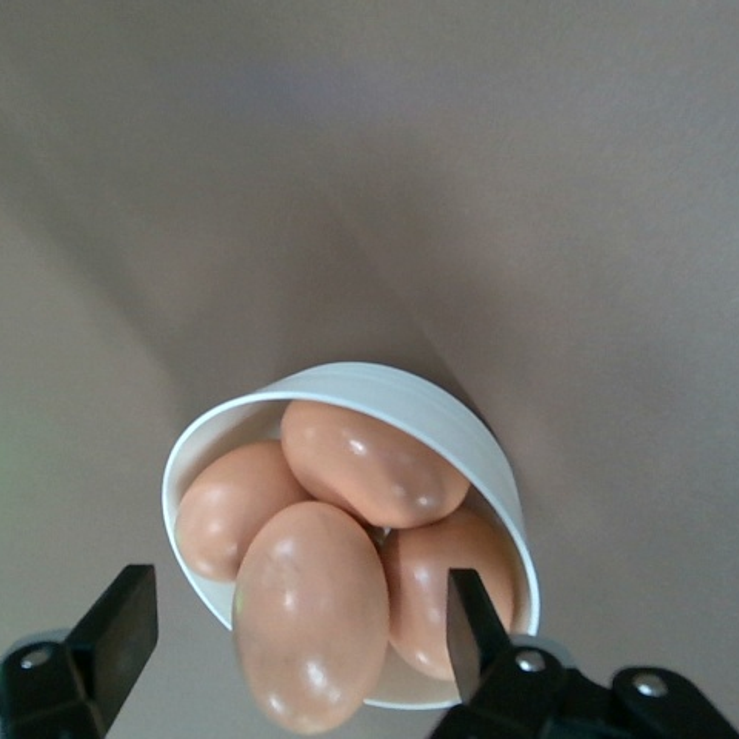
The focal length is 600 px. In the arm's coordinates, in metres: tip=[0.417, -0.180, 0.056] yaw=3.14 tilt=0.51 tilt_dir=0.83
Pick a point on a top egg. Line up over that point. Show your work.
Top egg: pixel (313, 608)
Where the gripper would land: (306, 588)
Gap right in the image ≈ 0.006 m
Gap up in the image ≈ 0.005 m, ignoring height (the point only appears below the landing spot because of the viewpoint)
Image right, in the arm's axes = (cos(yaw), sin(yaw)) = (cos(3.14), sin(3.14)) = (-1.000, 0.002)
Image up, in the arm's axes = (-sin(yaw), cos(yaw)) = (-0.002, -1.000)
Move = gap right × image right + gap up × image up = 0.006 × (-1.000, 0.002) + 0.005 × (-0.002, -1.000) = (-0.006, -0.005) m
Target = tip + move = (0.417, -0.180) + (-0.006, -0.005) = (0.411, -0.185) m
Distance to move = √((-0.006)² + (-0.005)²) = 0.008 m
Lined up to begin with (within 0.02 m)? 0.008 < 0.02, so yes
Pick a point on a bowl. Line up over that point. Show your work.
Bowl: pixel (357, 387)
Where the gripper would land: (306, 588)
Gap right in the image ≈ 0.003 m
Gap up in the image ≈ 0.047 m
Image right, in the arm's axes = (cos(yaw), sin(yaw)) = (cos(3.14), sin(3.14)) = (-1.000, 0.002)
Image up, in the arm's axes = (-sin(yaw), cos(yaw)) = (-0.002, -1.000)
Move = gap right × image right + gap up × image up = 0.003 × (-1.000, 0.002) + 0.047 × (-0.002, -1.000) = (-0.003, -0.047) m
Target = tip + move = (0.417, -0.180) + (-0.003, -0.047) = (0.414, -0.227) m
Distance to move = √((-0.003)² + (-0.047)²) = 0.047 m
Lined up to begin with (within 0.02 m)? 0.047 ≥ 0.02, so no
